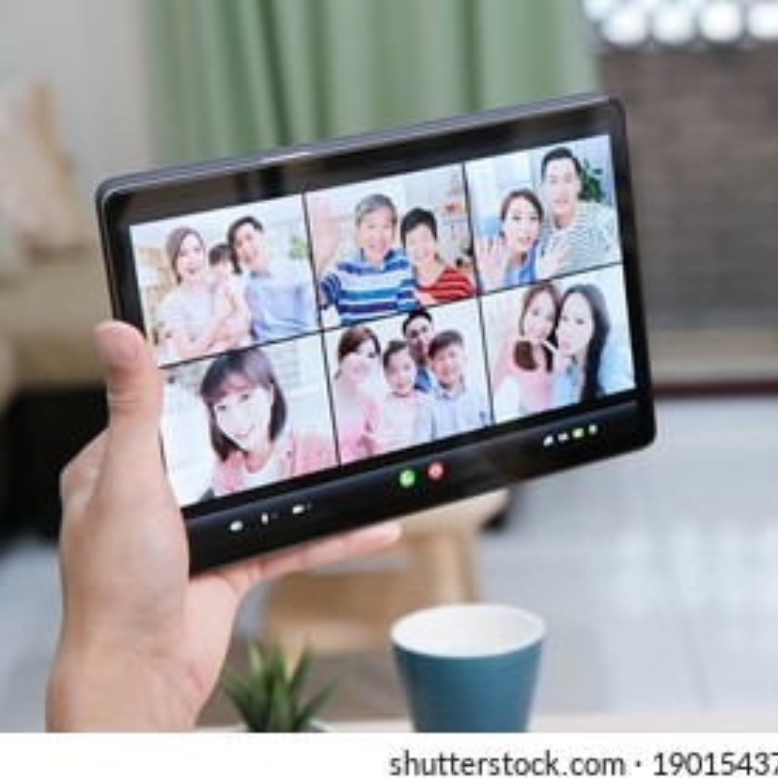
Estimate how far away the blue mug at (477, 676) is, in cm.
89.1
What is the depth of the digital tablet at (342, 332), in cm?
71.2
